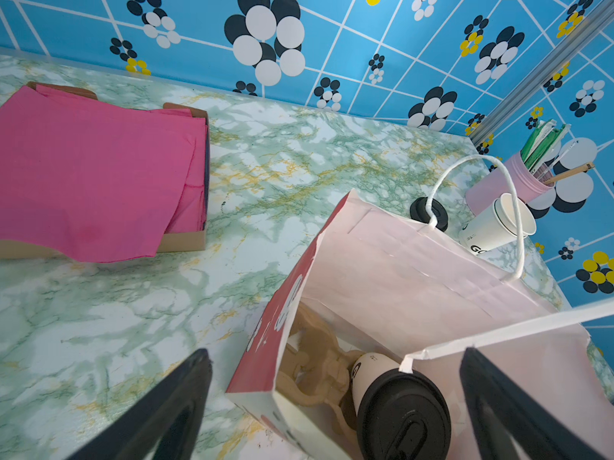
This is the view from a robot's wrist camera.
### Give the depth of the bag at (409, 278) relative to the camera. Reply in plain English.
The bag at (409, 278) appears at a camera distance of 22.1cm.

### Give the depth of the spot at (245, 249) relative to the camera. Reply in plain English.
The spot at (245, 249) appears at a camera distance of 40.8cm.

### Give the depth of the spot at (512, 37) relative to the camera. Reply in plain English.
The spot at (512, 37) appears at a camera distance of 55.6cm.

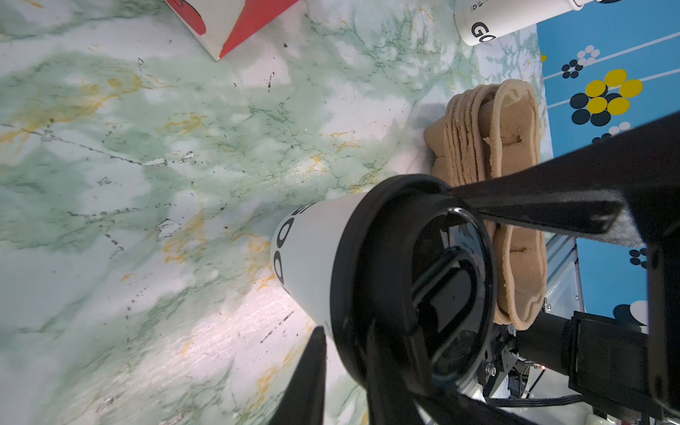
### Give the depth of the sip lid at (362, 263) relative to the camera. Reply in plain English.
The sip lid at (362, 263) appears at a camera distance of 9.8cm.

### Give the depth of the spot at (573, 270) relative to the camera. Reply in plain English.
The spot at (573, 270) appears at a camera distance of 55.2cm.

### Give the depth of the spot at (633, 173) relative to the camera. Reply in plain English.
The spot at (633, 173) appears at a camera distance of 7.0cm.

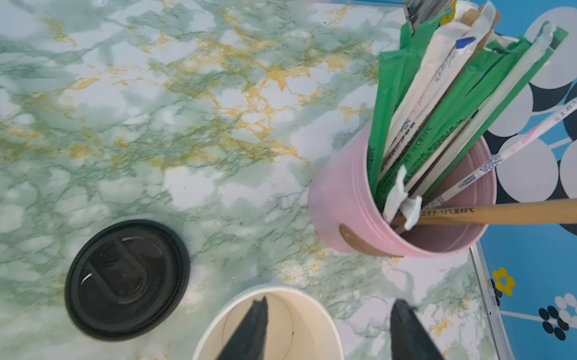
### Give the depth of the spot at (215, 38) relative to the camera. Reply in plain English.
The spot at (215, 38) appears at a camera distance of 35.5cm.

### Give the depth of the loose black lid at (126, 279) relative to the camera. Reply in plain English.
The loose black lid at (126, 279) appears at a camera distance of 27.2cm.

### Give the depth of the spot at (334, 101) relative to the camera. Reply in plain English.
The spot at (334, 101) appears at a camera distance of 36.3cm.

